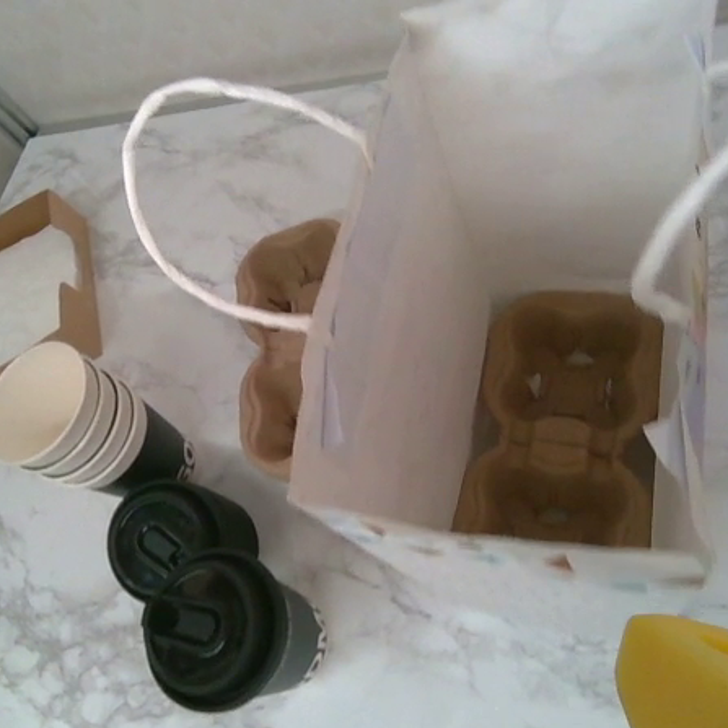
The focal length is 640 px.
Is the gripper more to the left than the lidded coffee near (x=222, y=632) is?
No.
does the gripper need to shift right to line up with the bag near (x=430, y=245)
Yes.
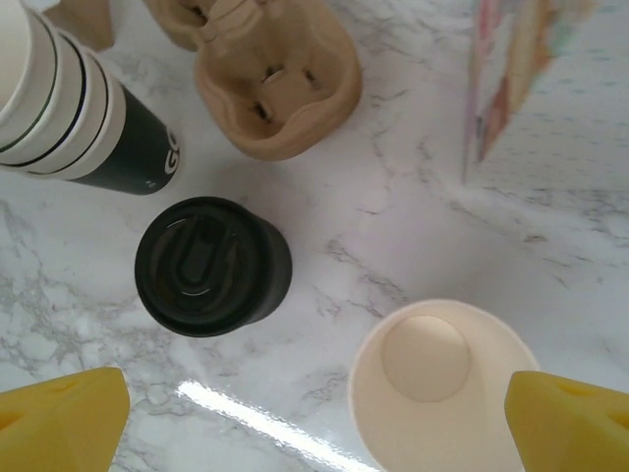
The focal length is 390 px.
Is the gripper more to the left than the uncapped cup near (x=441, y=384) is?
Yes.
